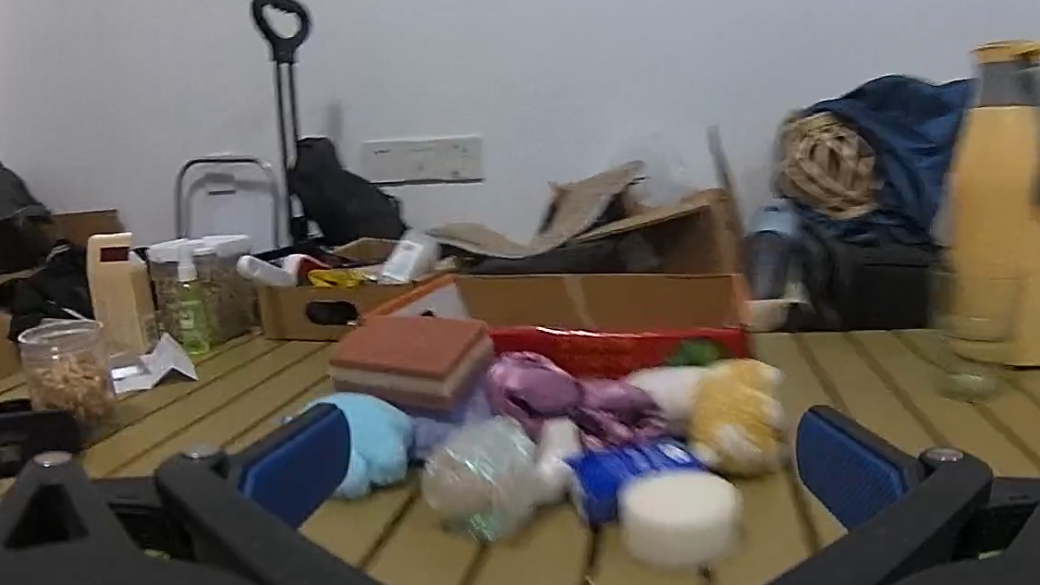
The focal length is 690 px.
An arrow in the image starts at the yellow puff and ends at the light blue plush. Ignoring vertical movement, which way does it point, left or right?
Left
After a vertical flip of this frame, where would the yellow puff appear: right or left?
Right
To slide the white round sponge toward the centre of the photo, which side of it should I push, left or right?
Right
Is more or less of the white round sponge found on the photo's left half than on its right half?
Less
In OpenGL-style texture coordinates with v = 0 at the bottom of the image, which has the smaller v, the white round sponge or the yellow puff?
The white round sponge
